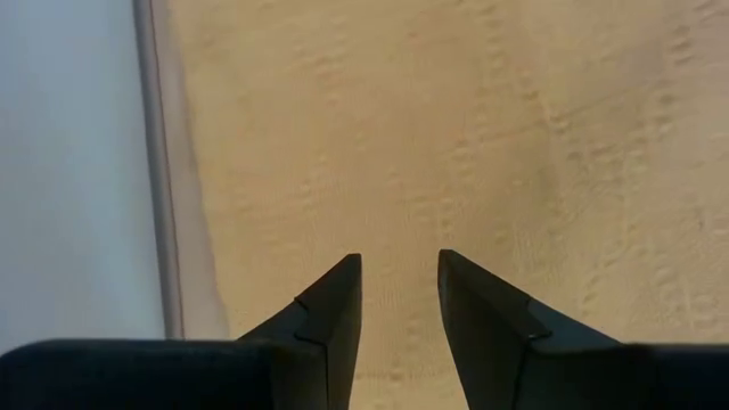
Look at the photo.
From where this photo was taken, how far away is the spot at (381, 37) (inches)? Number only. 6.4
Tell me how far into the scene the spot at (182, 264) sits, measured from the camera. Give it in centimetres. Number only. 19.1
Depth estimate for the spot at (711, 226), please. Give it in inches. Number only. 5.4
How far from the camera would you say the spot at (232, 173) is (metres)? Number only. 0.182
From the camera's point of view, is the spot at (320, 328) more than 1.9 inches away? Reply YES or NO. YES
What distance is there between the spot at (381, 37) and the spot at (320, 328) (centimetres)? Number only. 14.0
